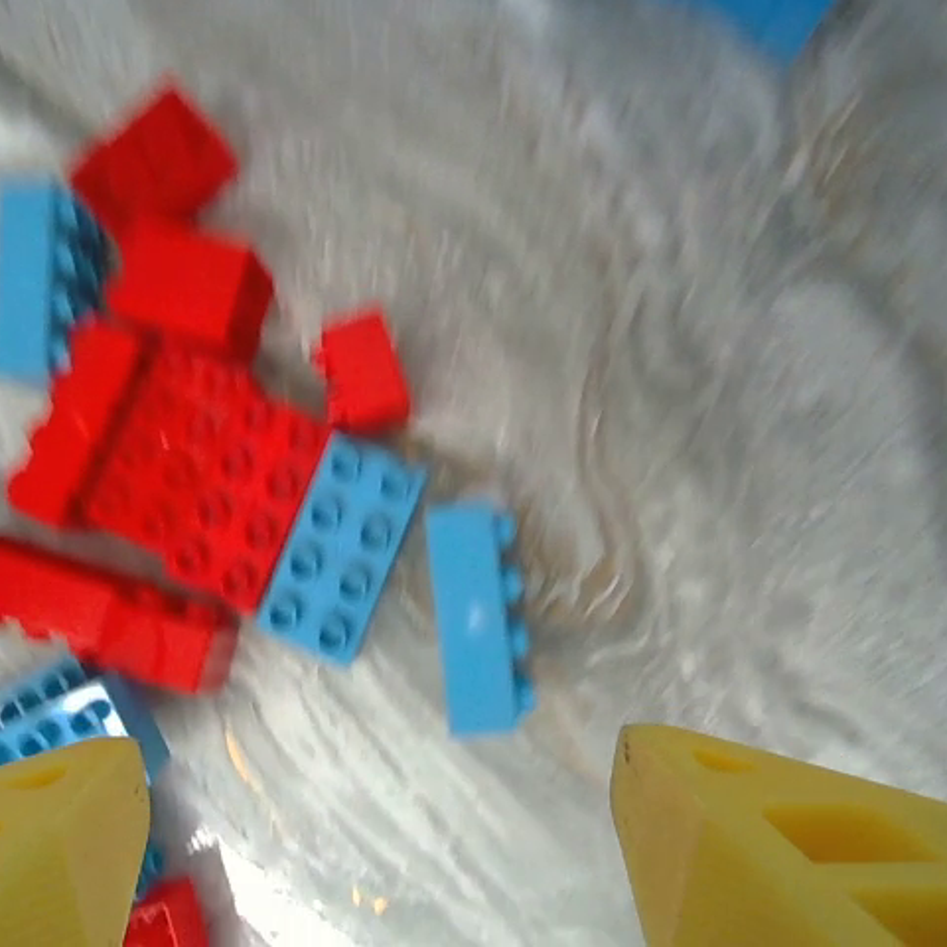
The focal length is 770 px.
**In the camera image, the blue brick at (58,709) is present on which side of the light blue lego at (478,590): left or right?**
left

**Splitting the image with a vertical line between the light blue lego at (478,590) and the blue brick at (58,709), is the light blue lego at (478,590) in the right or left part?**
right

